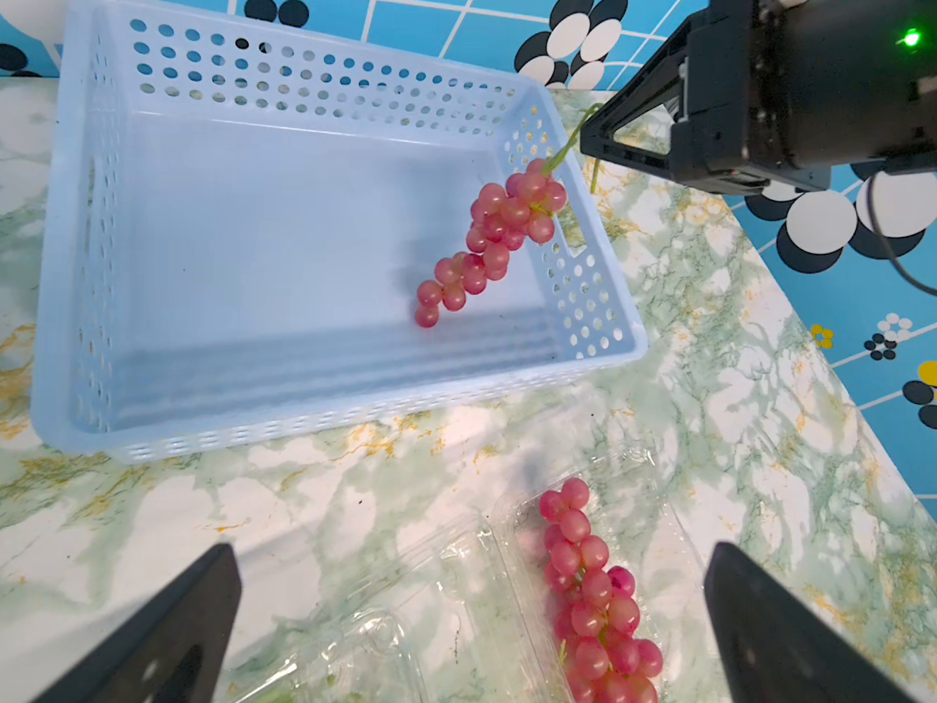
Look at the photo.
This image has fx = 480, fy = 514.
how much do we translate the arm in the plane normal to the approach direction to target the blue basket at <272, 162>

Left: 150 millimeters; up: 8 millimeters

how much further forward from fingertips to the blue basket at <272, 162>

319 millimeters

